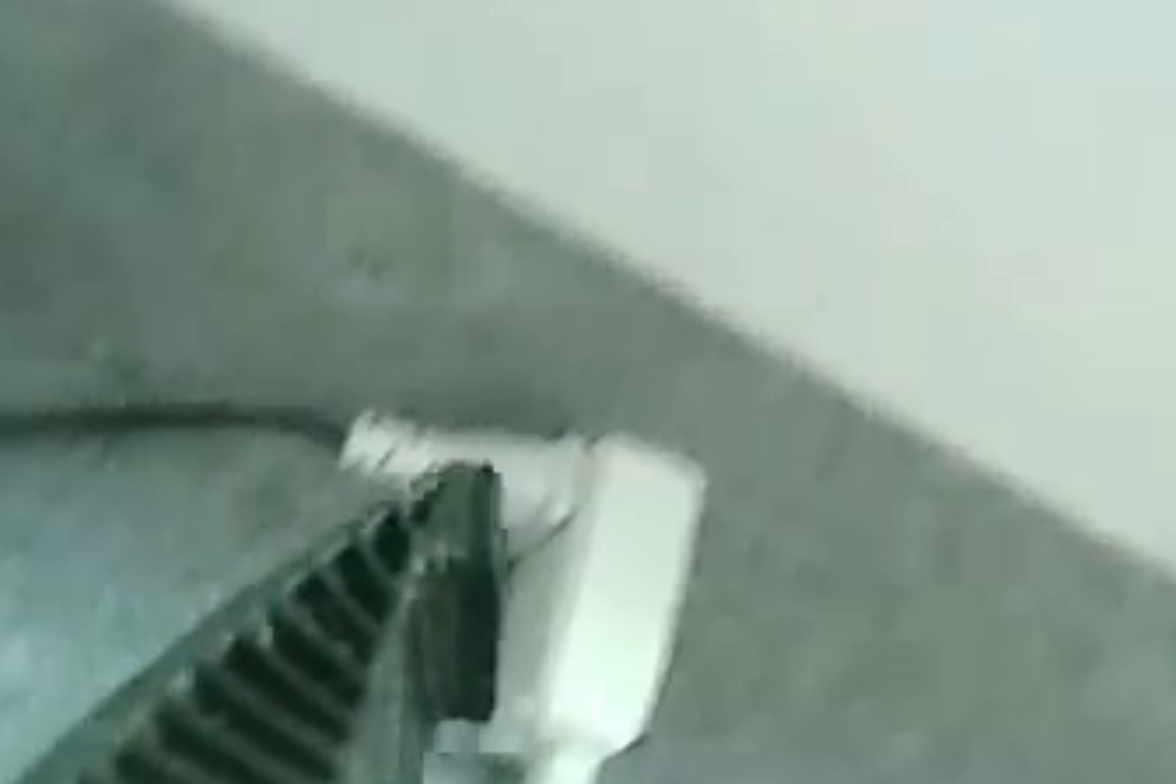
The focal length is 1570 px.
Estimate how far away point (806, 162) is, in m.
0.28
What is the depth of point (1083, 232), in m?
0.27
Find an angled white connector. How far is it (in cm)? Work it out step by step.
Position in the image: (603, 509)
Opposite edges: (499, 756), (526, 439)
Size in the image = √((526 − 499)² + (756 − 439)²) = 318 px
Actual size ≈ 4.9 cm
Distance = focal length × actual size / size in the image = 1570 × 4.9 / 318 = 24.2 cm
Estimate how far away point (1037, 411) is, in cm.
31.1
